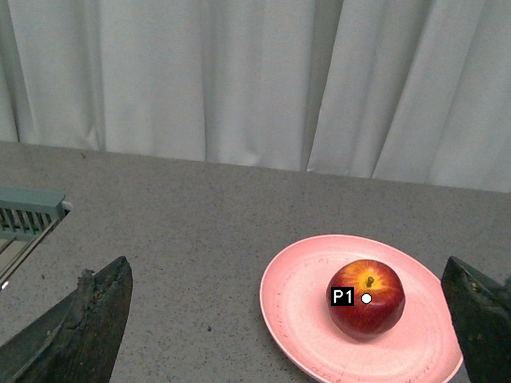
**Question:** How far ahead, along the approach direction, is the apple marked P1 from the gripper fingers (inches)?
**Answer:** 7.7 in or so.

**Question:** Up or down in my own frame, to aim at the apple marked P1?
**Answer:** Needs to go down.

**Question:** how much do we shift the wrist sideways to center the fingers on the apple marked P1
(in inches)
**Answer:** I'd say 4.3 in to the right.

